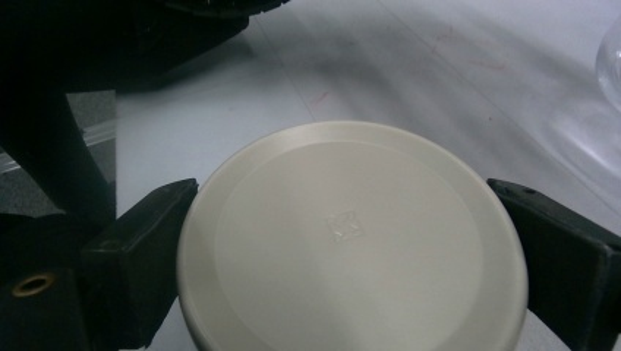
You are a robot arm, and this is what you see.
(1) At what distance from the camera does point <583, 111> appear? Answer in cm. Tell me briefly.
Solution: Depth: 16.4 cm.
(2) I'd like the distance from the camera to point <314, 92>. Answer in cm. Tell me briefly.
Solution: Somewhere near 18.9 cm.
(3) Along the viewing direction, how far away is point <227, 217>? Answer in cm. Tell me briefly.
Solution: Roughly 7.8 cm from the viewpoint.
(4) Point <498, 218> is how far from the camera? Answer in cm. Tell me briefly.
Solution: Looks like 7.6 cm.
(5) Give me the direct distance from point <314, 92> to point <227, 217>. Answer in cm. Tell me briefly.
Solution: I get 12.8 cm.
(6) Looking at this photo, what's the depth of point <375, 120>? Answer in cm. Tell me briefly.
Solution: 17.2 cm from the camera.
(7) does point <302, 113> sit closer to the lens than point <368, 297> does
Return a boolean.
Solution: false
(8) For the log: distance between point <375, 120> and point <583, 111>? Answer in cm. Tell me briefly.
Solution: Around 10.7 cm.
